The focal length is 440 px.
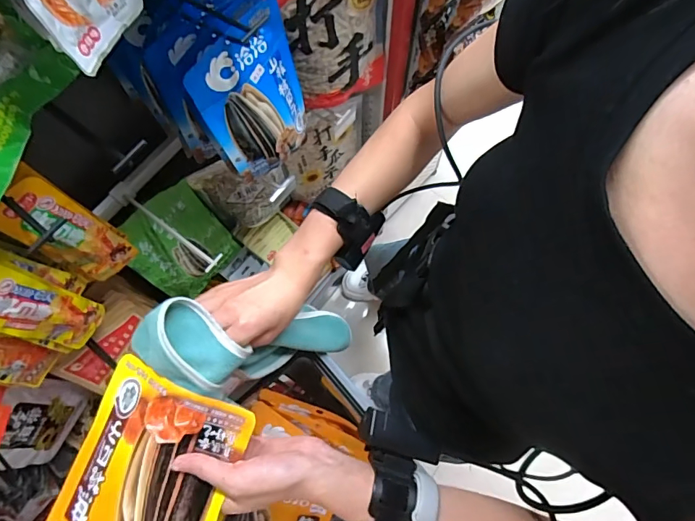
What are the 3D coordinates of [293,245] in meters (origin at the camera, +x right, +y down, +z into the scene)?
(-0.054, -0.015, 0.426)

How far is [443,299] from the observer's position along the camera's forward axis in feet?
1.317

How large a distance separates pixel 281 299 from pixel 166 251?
533 millimetres

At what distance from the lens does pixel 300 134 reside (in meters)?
0.657

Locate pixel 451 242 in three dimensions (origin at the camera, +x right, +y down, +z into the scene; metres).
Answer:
(0.091, -0.017, 0.393)

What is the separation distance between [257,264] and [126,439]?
2.375 feet

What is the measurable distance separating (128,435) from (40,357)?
0.321m

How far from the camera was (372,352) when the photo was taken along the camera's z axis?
1413 mm

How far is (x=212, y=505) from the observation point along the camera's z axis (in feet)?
1.127

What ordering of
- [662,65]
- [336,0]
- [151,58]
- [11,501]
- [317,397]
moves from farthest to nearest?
[11,501]
[317,397]
[336,0]
[151,58]
[662,65]

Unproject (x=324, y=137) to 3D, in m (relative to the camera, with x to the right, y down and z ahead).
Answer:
(-0.049, -0.253, 0.893)

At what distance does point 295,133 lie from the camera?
25.26 inches

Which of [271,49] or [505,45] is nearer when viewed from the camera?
[505,45]

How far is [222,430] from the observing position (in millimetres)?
356

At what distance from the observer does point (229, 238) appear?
3.129 ft

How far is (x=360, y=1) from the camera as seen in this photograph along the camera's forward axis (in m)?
0.625

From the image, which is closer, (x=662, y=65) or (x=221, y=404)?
(x=662, y=65)

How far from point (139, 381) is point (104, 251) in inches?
11.02

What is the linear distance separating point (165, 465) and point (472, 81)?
1.274ft

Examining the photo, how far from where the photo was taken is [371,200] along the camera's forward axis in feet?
1.396

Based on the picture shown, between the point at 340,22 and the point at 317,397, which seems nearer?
the point at 340,22

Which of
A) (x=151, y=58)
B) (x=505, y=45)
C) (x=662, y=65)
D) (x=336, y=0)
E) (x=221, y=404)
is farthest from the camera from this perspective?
(x=336, y=0)

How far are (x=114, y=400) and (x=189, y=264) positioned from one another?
1.719ft
